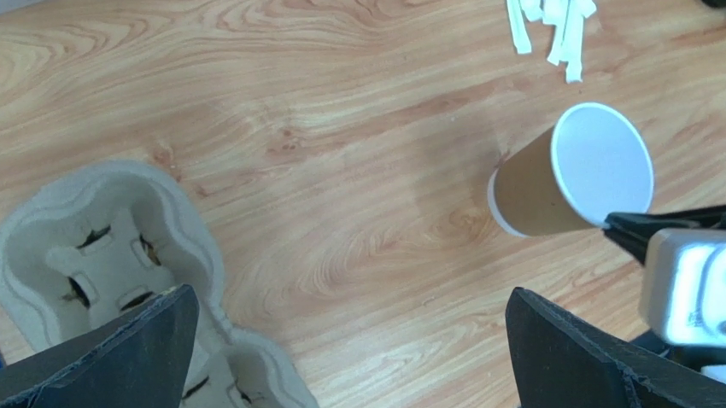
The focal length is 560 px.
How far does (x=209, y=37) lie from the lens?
412 millimetres

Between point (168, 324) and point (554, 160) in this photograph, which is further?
point (554, 160)

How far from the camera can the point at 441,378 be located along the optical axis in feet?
1.459

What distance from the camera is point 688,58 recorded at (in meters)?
0.597

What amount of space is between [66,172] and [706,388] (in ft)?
1.245

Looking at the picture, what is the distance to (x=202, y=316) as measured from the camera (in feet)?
1.002

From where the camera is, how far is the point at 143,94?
38.9 centimetres

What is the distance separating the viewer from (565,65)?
20.98 inches

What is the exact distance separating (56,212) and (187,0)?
201mm

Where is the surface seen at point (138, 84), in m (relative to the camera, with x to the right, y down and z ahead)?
(-0.157, -0.083, 0.389)

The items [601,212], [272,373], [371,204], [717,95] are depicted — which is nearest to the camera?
[272,373]

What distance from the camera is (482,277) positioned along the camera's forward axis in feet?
1.545

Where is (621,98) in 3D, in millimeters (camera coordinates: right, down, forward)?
(254, -103, 554)

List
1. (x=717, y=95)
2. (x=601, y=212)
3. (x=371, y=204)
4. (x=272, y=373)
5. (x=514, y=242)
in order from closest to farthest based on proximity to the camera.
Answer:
(x=272, y=373) < (x=601, y=212) < (x=371, y=204) < (x=514, y=242) < (x=717, y=95)

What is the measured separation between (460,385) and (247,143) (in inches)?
10.16

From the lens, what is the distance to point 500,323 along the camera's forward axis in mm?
472

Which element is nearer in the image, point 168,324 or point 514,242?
point 168,324

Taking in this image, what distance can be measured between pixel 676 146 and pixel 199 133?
0.474 metres

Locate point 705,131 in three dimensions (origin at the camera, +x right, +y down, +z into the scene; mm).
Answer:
(362, -77, 593)

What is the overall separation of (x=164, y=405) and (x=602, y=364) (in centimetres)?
9.2

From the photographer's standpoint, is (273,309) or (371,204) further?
(371,204)

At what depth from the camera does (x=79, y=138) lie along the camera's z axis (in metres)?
0.370

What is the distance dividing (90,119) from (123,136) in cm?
2.3
